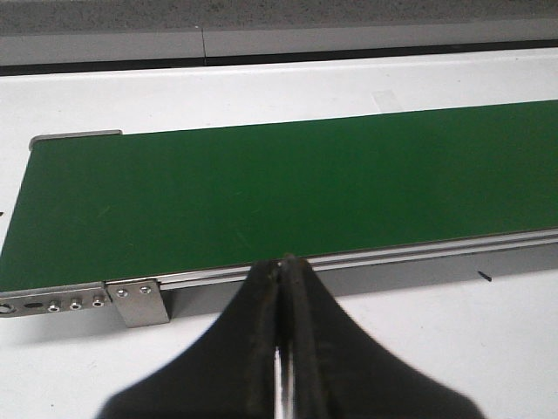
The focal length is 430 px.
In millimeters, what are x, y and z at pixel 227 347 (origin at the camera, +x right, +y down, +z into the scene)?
(-9, 27, 74)

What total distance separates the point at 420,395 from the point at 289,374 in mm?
42

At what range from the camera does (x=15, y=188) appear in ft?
1.426

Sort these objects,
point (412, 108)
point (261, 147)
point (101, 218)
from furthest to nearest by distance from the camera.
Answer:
point (412, 108) > point (261, 147) > point (101, 218)

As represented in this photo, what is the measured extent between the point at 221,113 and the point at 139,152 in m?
0.160

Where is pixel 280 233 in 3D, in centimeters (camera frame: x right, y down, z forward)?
(0.0, 3.3, 32.7)

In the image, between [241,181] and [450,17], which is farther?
[450,17]

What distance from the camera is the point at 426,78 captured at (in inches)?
22.83

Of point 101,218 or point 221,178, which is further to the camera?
point 221,178

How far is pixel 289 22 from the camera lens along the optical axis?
1.790 ft

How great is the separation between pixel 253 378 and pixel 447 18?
23.99 inches

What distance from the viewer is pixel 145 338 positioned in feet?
1.119

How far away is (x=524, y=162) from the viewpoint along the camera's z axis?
385 mm

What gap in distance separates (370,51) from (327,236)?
375 mm

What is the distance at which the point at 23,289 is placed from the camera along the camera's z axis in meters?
0.289

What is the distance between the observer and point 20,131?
1.589ft

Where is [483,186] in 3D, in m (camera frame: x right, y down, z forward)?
(0.173, -0.003, 0.365)

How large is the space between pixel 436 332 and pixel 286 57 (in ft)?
1.323

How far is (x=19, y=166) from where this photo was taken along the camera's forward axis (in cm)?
45.2

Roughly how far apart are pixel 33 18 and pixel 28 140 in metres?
0.145

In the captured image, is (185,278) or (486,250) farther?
(486,250)

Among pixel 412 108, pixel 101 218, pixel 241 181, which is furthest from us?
pixel 412 108

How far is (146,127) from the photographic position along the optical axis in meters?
0.498
